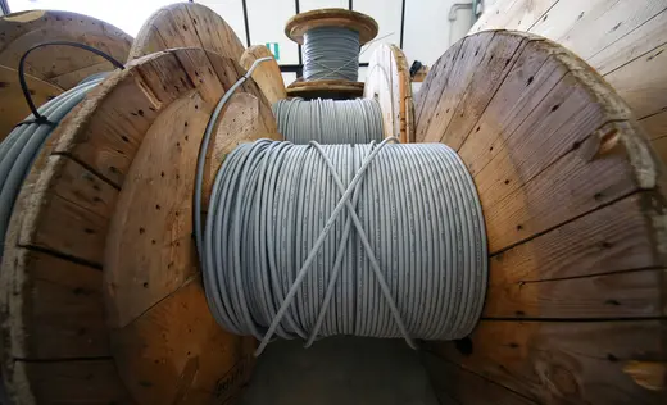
Which is nearer to us in this shot, the wooden cable reel at (329, 21) or the gray cable coil at (339, 256)?

the gray cable coil

What is the Euclidean distance between the wooden spool flange at (391, 91) and the wooden cable reel at (329, 21)? Report lengths in cm.

~86.8 cm

How far does the camera sit from the wooden spool flange at (391, 91)? Report lengths in cm.

~154.5 cm

What's the depth of the spot at (550, 21) in this frame? Report lengths in cm.

~117.8 cm

How far does the spot at (439, 215) lie from the point of view of this shot? Report lengths in cm.

~80.0 cm

Need depth of the spot at (395, 289) from the camera. Report lengths in cm.

~78.7 cm

